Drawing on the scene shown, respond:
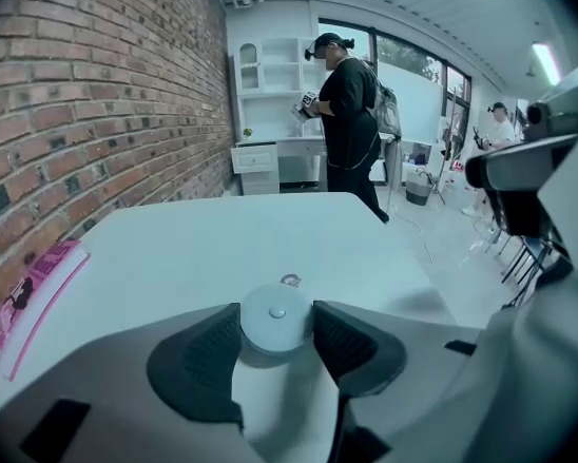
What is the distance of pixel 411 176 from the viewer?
6.368ft

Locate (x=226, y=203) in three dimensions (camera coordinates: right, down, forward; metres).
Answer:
(-0.117, -0.053, 0.281)

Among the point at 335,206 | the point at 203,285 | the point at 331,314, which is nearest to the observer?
the point at 331,314

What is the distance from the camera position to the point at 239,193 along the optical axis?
177.2cm

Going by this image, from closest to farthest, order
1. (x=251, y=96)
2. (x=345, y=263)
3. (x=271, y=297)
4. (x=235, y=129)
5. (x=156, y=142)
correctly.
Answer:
(x=271, y=297) → (x=345, y=263) → (x=156, y=142) → (x=251, y=96) → (x=235, y=129)

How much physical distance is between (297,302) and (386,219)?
186.7cm

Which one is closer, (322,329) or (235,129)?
(322,329)

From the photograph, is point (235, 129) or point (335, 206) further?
point (235, 129)

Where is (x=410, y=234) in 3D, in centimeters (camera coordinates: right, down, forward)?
(126.2, 3.9, 145.5)

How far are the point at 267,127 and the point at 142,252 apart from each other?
209.4 cm

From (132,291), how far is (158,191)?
58.9 centimetres

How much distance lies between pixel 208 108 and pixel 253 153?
521mm

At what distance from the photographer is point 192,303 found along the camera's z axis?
120mm

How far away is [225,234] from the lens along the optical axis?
0.202 meters

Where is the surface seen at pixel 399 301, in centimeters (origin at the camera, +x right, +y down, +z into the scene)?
(9.8, 6.2, 12.2)

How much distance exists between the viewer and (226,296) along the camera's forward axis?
0.420 feet

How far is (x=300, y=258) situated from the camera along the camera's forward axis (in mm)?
167

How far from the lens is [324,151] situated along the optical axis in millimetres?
1509

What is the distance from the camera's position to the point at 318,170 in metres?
2.234

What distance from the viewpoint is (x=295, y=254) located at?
0.566 feet

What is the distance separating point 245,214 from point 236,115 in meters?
2.013

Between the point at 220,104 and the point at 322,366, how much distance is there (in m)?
1.850
